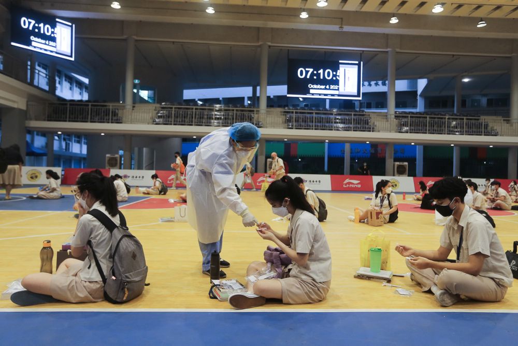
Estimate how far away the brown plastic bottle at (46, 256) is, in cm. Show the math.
Opposite edges: (46, 240), (46, 273)
Real span ~ 35.3 cm
Span in pixels = 273 - 240 = 33 px
Focal length ~ 370 px
Depth = focal length * real span / span in pixels = 370 * 35.3 / 33 = 395.8 cm
